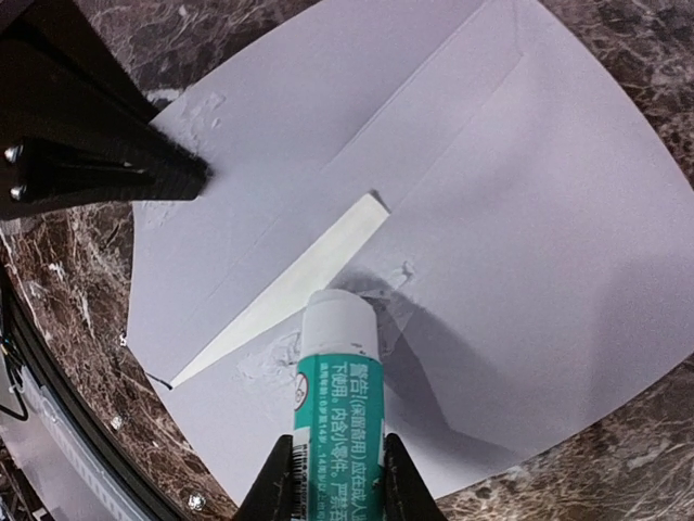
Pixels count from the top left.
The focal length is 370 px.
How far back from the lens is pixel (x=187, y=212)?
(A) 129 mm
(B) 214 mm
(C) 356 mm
(A)
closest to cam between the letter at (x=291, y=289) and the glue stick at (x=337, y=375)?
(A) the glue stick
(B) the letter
(A)
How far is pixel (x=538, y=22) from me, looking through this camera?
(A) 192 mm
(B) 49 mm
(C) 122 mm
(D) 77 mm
(D)
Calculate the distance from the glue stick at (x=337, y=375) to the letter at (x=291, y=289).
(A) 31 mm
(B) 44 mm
(B)
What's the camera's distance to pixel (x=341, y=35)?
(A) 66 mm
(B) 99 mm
(B)
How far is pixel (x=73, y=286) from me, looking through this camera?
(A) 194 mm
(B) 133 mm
(A)
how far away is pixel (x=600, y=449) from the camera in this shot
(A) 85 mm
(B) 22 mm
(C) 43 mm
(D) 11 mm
(A)
